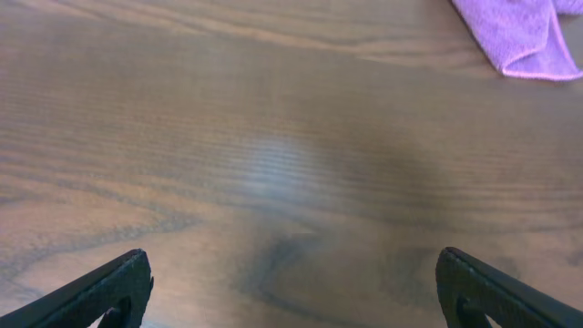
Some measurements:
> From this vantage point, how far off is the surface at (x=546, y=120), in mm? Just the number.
277
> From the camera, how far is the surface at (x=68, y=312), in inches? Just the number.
2.4
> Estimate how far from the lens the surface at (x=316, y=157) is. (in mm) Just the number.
230
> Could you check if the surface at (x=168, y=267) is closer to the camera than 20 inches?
yes
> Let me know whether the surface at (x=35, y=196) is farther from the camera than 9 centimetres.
yes
